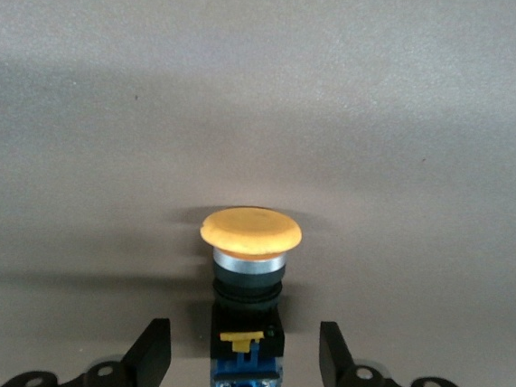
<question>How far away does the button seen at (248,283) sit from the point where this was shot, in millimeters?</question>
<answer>Approximately 129 mm.</answer>
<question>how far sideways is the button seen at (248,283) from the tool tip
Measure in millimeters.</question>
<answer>Right: 4 mm.</answer>
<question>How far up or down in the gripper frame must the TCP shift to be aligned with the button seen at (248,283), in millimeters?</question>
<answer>Up: 41 mm.</answer>
